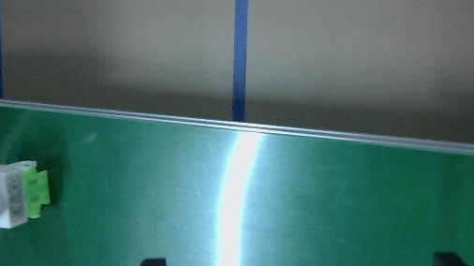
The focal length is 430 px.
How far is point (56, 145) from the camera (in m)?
0.303
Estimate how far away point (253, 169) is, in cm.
26.0
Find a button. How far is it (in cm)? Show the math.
Location: (4, 196)
Endpoints: (1, 166), (8, 229)
Apparent span = √((8 − 1)² + (229 − 166)²) = 63 px
Actual span ≈ 4.2 cm
Depth = focal length × actual span ÷ apparent span = 430 × 4.2 ÷ 63 = 28.7 cm
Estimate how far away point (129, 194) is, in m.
0.290
